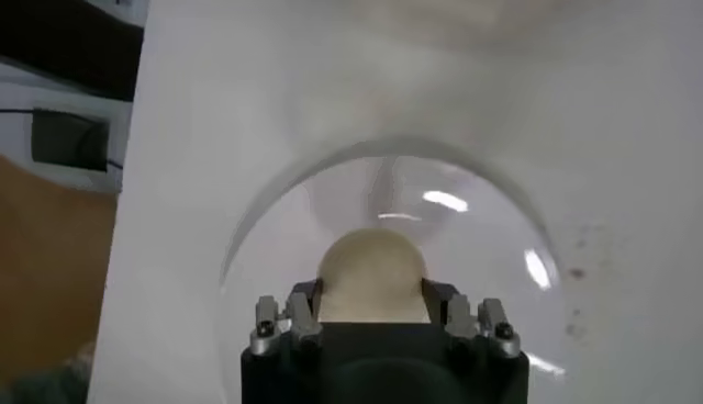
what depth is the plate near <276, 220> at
309 mm
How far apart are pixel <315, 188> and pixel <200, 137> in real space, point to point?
121 mm
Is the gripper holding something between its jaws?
Yes, a rounded beige object is between the gripper's jaws.
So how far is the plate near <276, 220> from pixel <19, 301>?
1153 mm
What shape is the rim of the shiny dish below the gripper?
The rim of the dish is round.
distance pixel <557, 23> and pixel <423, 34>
134 mm
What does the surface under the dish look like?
It is a plain white surface with a few small reddish-brown spots on the right.
